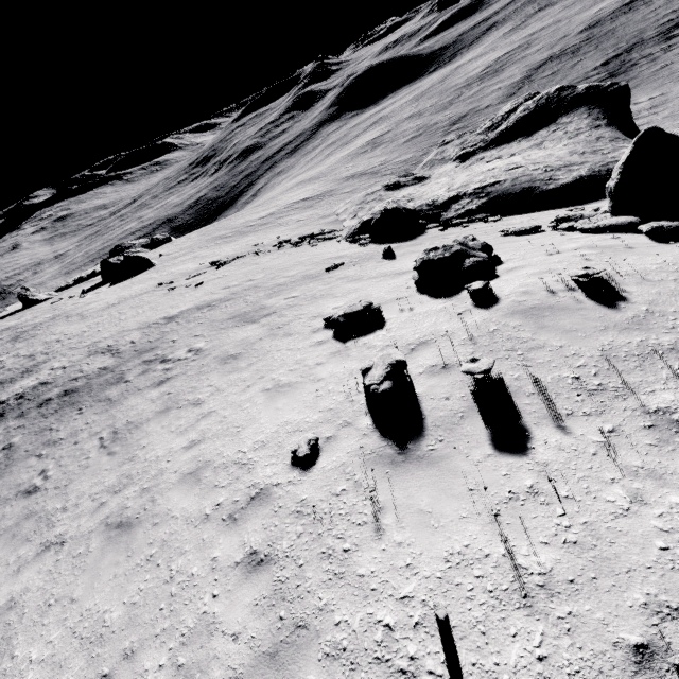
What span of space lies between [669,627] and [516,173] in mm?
25575

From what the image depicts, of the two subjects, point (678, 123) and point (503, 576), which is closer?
point (503, 576)

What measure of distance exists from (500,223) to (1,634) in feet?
71.1

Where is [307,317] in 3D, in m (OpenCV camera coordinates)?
(-1.14, -0.77, 12.01)

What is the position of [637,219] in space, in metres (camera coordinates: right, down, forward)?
(8.62, -3.49, 9.84)

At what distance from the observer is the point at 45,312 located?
33.2 meters

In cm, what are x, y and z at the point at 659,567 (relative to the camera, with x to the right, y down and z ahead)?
(266, 189, 282)

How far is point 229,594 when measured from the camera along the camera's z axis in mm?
4305

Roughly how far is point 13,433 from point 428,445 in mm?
16945

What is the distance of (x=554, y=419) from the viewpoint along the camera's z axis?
4660 millimetres

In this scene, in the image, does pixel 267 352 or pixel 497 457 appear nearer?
pixel 497 457

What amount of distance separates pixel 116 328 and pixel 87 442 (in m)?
11.7

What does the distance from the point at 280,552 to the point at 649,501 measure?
4110 mm

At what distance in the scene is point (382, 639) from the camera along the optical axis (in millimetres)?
3078

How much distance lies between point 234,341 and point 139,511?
22.6 ft

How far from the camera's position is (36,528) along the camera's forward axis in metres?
8.20

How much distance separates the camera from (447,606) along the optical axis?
3.08 meters

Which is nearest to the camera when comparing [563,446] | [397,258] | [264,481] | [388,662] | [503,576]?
[388,662]

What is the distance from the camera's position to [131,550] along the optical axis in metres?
5.93

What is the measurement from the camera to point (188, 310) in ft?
62.1

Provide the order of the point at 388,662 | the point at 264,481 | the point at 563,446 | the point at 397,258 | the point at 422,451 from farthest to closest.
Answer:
the point at 397,258 → the point at 264,481 → the point at 422,451 → the point at 563,446 → the point at 388,662

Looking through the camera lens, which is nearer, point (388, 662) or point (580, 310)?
point (388, 662)

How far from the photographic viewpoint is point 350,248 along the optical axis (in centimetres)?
2150
